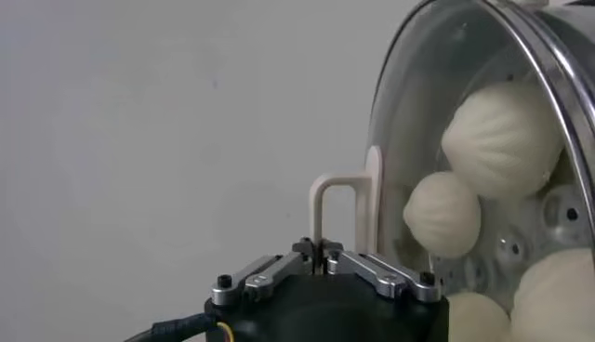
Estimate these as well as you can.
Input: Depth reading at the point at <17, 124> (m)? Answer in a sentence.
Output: The point at <17, 124> sits 0.524m from the camera.
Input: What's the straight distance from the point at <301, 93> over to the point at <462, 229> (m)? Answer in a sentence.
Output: Between the point at <301, 93> and the point at <462, 229>, the distance is 0.356m.
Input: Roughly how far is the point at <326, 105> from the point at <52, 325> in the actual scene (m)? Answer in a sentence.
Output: The direct distance between the point at <326, 105> and the point at <52, 325> works out to 0.651m.
